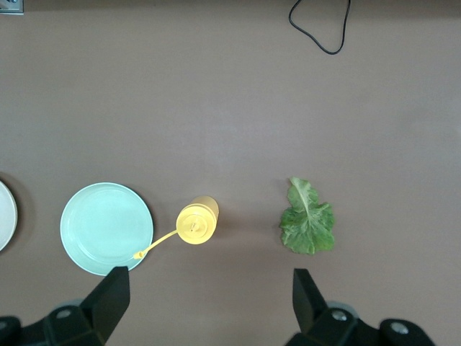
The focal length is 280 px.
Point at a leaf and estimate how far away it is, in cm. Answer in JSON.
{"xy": [307, 220], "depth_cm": 58.5}
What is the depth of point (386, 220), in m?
0.603
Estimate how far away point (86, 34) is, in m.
0.602
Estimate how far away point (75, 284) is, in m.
0.616
